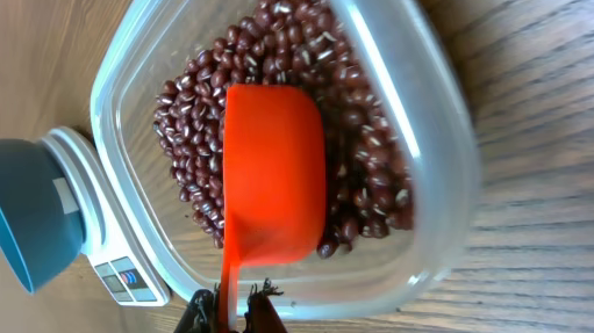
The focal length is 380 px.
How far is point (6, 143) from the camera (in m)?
0.359
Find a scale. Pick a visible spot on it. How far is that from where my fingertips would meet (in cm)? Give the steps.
Where the fingertips would meet: pixel (242, 311), depth ≈ 9.5 cm
Scale: pixel (128, 275), depth ≈ 40.4 cm
Ahead = object depth − fingertip depth = 40.4 − 9.5 = 30.9 cm
Right of the fingertips ≈ -12.3 cm
Down from the fingertips ≈ 7.5 cm
Distance = √(ahead² + right² + down²) = √(30.9² + (-12.3)² + 7.5²) = 34.1 cm
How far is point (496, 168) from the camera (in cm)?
13.1
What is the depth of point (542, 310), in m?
0.136
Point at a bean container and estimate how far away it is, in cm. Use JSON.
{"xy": [193, 0], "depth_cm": 12.3}
